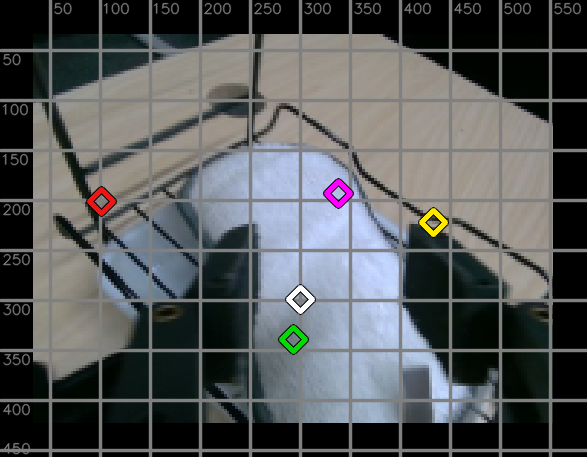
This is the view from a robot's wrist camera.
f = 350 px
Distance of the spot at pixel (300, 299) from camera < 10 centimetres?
No.
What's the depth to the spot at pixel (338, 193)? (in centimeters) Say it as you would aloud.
Nineteen centimetres.
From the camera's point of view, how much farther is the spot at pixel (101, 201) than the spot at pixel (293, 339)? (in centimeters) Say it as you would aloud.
Eight centimetres.
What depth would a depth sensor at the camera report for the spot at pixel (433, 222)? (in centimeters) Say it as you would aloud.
Twenty-six centimetres.
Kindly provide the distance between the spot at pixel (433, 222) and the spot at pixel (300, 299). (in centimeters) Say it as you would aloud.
Fifteen centimetres.
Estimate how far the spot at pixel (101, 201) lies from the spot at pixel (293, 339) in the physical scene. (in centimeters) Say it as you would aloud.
Fifteen centimetres.
